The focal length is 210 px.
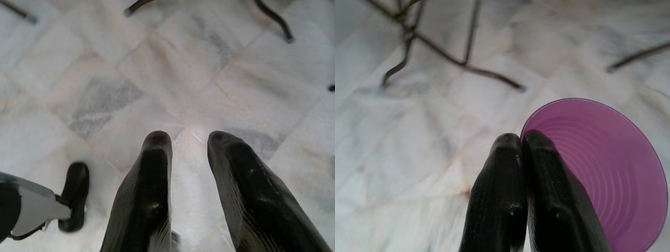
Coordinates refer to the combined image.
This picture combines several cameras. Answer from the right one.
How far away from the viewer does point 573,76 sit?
82.6 centimetres

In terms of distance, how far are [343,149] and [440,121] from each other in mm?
428

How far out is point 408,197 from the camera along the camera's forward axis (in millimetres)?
756

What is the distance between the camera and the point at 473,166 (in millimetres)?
753

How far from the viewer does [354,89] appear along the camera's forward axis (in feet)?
3.174

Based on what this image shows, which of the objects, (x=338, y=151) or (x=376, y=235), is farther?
(x=338, y=151)

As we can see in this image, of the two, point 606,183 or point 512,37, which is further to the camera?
point 512,37

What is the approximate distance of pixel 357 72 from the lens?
39.50 inches

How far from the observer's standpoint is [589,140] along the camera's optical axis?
128 millimetres

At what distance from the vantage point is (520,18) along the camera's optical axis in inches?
37.53

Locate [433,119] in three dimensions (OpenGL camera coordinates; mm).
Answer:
(-280, 20, -841)

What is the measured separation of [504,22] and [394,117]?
2.073 feet

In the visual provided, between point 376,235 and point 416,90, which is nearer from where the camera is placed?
point 376,235

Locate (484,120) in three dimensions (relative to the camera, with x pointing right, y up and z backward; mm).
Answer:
(-73, 18, -812)

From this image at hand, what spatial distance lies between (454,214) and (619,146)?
2.230 ft

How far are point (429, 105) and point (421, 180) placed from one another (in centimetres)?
29.9

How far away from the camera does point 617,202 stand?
0.372 feet

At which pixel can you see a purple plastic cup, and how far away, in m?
[607, 173], 0.123 m
